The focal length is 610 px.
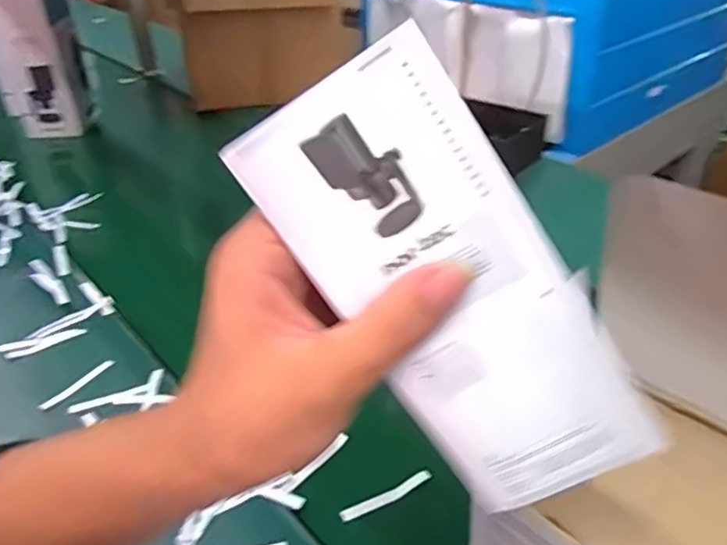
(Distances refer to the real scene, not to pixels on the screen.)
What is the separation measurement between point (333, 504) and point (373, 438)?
7.7 cm

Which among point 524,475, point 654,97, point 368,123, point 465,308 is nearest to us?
point 368,123

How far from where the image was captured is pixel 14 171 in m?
1.241

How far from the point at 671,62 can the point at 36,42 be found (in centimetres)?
163.0

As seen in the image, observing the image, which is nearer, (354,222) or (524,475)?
(354,222)

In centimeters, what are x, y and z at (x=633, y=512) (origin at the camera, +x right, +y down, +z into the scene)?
(12.9, 11.4, 28.7)

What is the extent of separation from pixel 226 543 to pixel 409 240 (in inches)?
16.83

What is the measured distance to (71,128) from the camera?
140.1 centimetres

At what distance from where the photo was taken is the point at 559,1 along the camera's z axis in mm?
1335

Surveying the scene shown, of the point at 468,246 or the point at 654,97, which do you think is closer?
the point at 468,246

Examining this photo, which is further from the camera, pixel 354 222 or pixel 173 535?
pixel 173 535

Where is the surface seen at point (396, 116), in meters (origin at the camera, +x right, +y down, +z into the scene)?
(0.010, -0.049, 0.189)

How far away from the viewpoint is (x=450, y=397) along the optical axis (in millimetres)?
227

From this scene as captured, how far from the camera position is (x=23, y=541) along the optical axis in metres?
0.241

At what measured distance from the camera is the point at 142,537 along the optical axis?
263 millimetres

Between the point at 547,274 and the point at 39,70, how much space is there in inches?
57.69

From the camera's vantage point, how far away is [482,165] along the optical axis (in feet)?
0.636

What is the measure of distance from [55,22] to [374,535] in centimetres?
127.9

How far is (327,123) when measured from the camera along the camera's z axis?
0.188 meters

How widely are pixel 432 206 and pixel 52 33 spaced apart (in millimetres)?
1385

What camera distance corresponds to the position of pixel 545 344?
8.59 inches

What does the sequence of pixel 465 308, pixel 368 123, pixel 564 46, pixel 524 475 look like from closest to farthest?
pixel 368 123 < pixel 465 308 < pixel 524 475 < pixel 564 46

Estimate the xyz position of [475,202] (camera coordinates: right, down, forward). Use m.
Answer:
(0.037, -0.023, 0.199)
